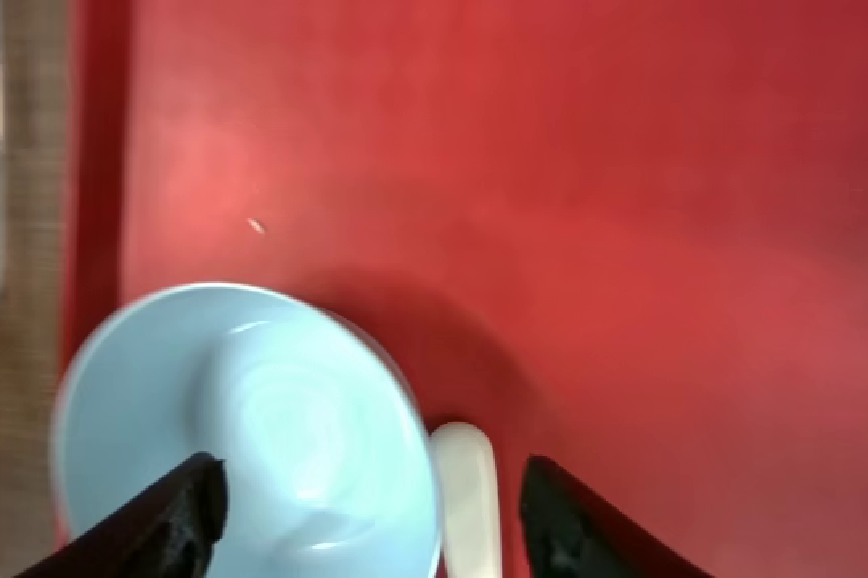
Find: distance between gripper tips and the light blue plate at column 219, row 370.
0.107 m

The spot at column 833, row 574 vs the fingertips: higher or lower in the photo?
lower

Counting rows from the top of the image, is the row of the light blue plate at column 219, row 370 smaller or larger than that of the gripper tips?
smaller

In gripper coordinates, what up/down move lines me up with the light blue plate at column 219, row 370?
0.034 m down

